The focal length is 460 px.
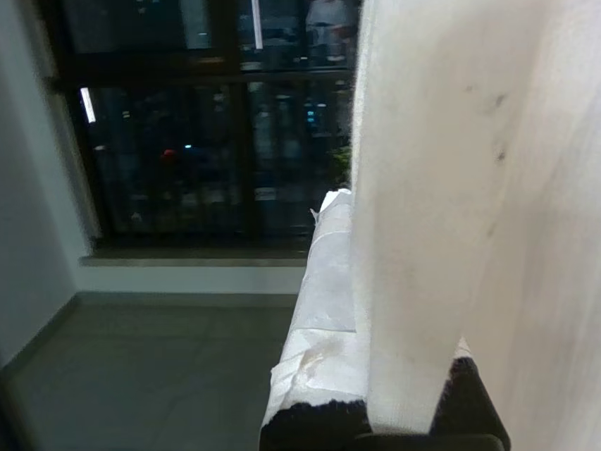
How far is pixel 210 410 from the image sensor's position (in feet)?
5.517

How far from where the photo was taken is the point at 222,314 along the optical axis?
2.170 m

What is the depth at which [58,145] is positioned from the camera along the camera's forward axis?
81.08 inches

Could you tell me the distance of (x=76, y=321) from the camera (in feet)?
7.276

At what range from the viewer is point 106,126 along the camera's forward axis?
2099 millimetres

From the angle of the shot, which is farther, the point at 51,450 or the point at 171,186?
the point at 171,186

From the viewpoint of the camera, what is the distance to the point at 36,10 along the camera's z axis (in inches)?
75.91

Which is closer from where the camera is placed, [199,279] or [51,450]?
[51,450]

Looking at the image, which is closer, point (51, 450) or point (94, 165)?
point (51, 450)

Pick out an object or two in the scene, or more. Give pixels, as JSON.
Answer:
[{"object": "curtains", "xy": [416, 257]}]

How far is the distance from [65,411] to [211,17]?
5.386ft

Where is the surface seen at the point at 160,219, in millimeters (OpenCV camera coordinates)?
(-703, -28, 2316)

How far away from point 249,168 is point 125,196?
2.138ft

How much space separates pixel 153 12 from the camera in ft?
6.206

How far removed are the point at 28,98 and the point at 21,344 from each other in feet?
3.443

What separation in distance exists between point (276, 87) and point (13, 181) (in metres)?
1.168

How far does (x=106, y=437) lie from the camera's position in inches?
63.92

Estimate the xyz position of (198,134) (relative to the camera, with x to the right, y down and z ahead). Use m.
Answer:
(-0.458, -0.408, 2.067)
